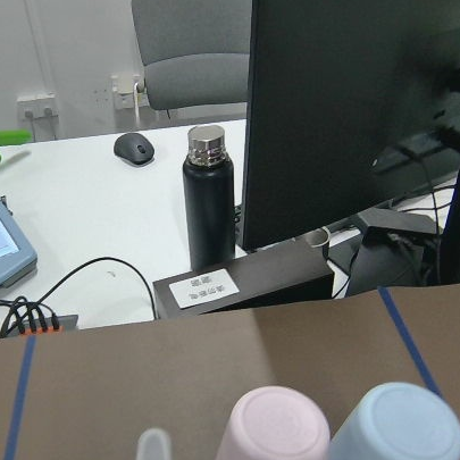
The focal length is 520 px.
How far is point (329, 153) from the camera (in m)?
0.579
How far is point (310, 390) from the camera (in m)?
0.502
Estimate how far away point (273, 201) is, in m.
0.587
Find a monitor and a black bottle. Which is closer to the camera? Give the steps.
Monitor: pixel (360, 53), depth ≈ 51.4 cm
Black bottle: pixel (208, 165), depth ≈ 68.2 cm
Depths: 51.4 < 68.2
Closer: monitor
